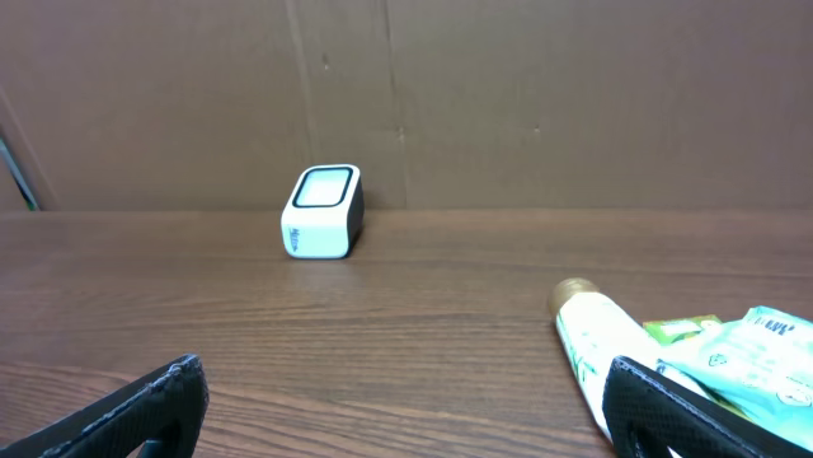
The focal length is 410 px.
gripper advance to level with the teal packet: 4.5 in
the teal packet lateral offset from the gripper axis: right by 7.9 in
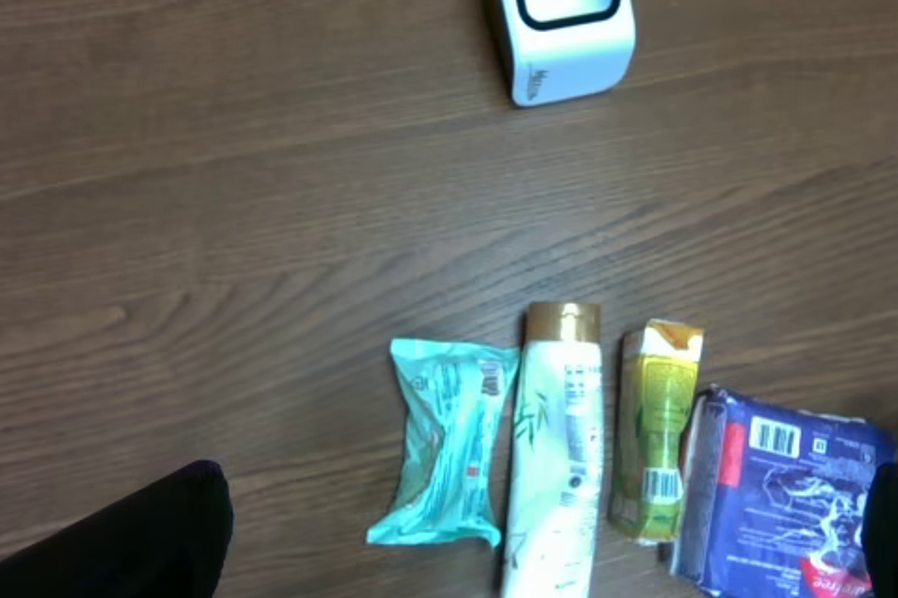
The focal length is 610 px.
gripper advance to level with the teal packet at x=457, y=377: 9.8 in
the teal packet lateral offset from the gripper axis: left by 2.0 in
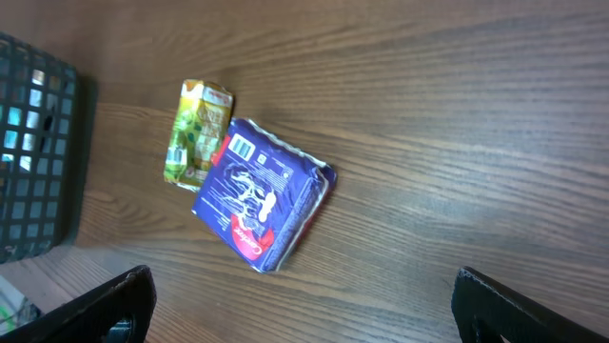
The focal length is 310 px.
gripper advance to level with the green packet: 12.0 in
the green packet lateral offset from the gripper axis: left by 5.0 in
